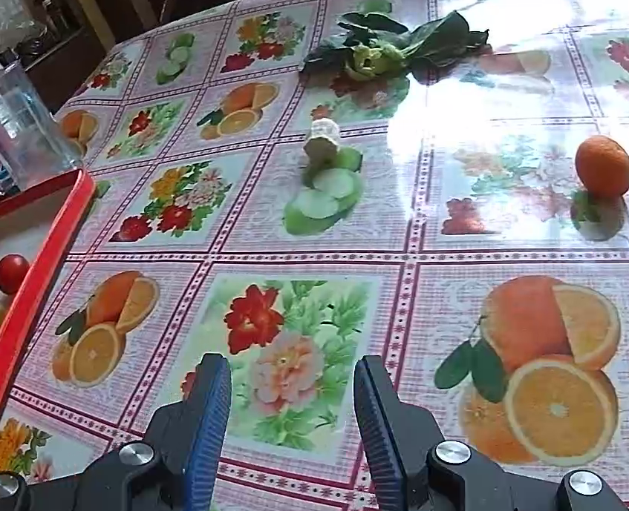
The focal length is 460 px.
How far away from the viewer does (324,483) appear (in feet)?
0.53

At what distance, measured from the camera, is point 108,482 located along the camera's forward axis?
66 mm

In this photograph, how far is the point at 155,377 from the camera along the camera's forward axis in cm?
22.3

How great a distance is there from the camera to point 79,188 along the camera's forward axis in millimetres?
360

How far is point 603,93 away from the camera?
270 mm

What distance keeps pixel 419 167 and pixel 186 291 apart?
161mm

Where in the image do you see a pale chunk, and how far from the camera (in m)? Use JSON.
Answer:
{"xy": [322, 137], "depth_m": 0.296}

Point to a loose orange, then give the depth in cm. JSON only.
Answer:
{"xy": [602, 165], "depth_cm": 19.9}

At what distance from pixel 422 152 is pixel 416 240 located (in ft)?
0.26

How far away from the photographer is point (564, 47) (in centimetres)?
31.0

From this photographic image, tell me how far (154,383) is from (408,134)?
0.747 ft

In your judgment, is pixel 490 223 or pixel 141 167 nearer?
pixel 490 223

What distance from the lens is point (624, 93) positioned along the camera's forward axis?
263 millimetres

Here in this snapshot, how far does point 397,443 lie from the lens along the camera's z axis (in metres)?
0.08

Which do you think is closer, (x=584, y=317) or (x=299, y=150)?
(x=584, y=317)

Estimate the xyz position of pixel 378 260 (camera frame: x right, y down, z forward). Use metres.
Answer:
(0.033, 0.003, 0.235)

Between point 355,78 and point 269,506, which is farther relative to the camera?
point 355,78

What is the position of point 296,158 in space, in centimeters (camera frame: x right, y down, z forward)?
(-1.2, -7.0, 32.6)

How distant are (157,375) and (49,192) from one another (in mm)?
283
